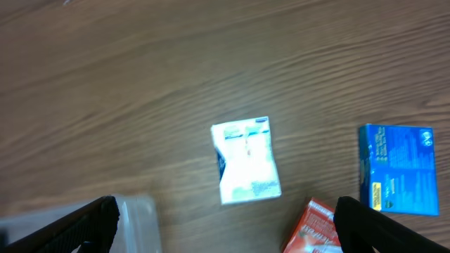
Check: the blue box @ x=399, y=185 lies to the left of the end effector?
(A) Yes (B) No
(B) No
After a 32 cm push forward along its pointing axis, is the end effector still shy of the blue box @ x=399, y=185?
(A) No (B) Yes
(A) No
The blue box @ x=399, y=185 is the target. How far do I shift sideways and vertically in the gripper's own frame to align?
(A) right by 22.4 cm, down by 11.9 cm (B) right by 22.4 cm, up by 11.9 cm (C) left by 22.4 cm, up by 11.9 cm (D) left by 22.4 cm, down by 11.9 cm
(A) right by 22.4 cm, down by 11.9 cm
